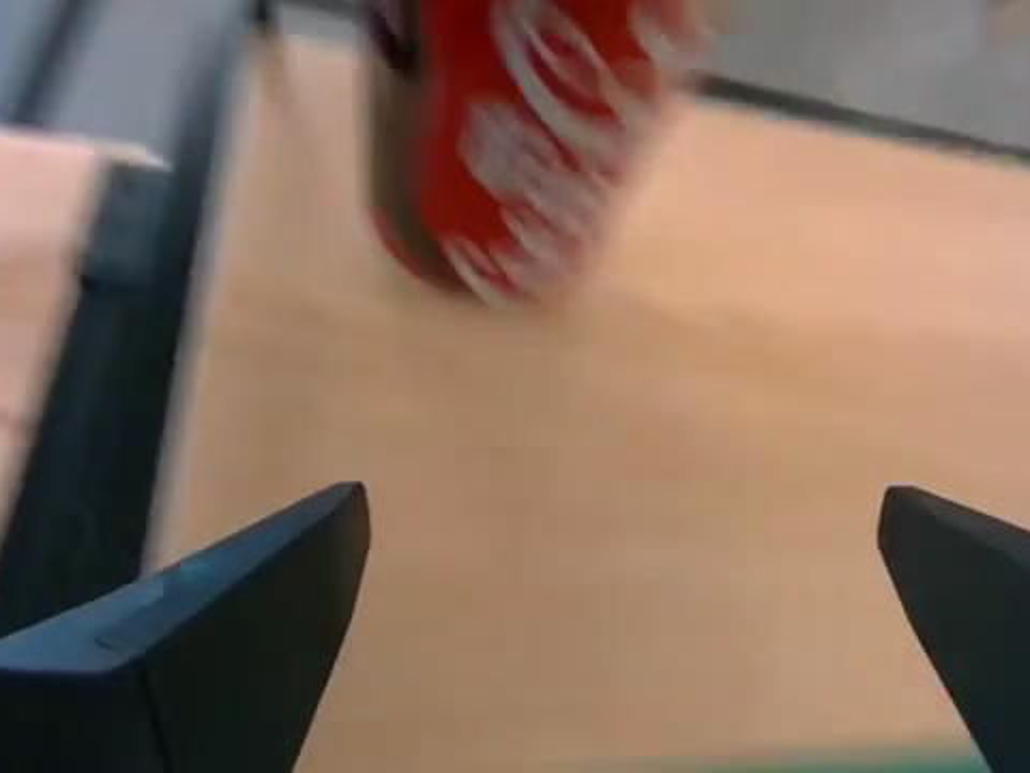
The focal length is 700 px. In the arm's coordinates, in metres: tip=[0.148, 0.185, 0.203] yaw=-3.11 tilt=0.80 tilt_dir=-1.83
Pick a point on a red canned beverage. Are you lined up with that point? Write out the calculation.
Red canned beverage: at (522, 84)
Going straight down, the gripper lands at: (537, 573)
Error right in the image ≈ -0.021 m
Error up in the image ≈ 0.075 m
Image right, in the arm's axes = (cos(yaw), sin(yaw)) = (cos(-3.11), sin(-3.11)) = (-1.000, -0.032)
Image up, in the arm's axes = (-sin(yaw), cos(yaw)) = (0.032, -1.000)
Move = error right * image right + error up * image up = -0.021 * (-1.000, -0.032) + 0.075 * (0.032, -1.000) = (0.023, -0.074) m
Target = tip + move = (0.148, 0.185) + (0.023, -0.074) = (0.171, 0.111) m
Distance to move = sqrt(0.023^2 + (-0.074)^2) = 0.077 m
Lined up (within 0.02 m)? 0.077 >= 0.02, so no
